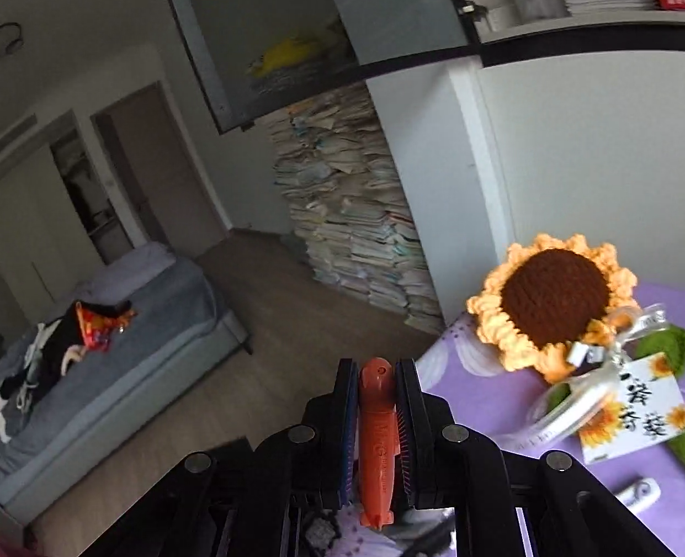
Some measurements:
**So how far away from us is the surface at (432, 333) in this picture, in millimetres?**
1183 mm

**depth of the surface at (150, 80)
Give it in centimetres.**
283.0 cm

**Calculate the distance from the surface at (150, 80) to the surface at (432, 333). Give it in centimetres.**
377.6 cm

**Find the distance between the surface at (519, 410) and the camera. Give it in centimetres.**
28.8 cm

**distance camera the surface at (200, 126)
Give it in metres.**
2.894 m

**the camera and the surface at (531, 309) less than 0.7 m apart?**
yes

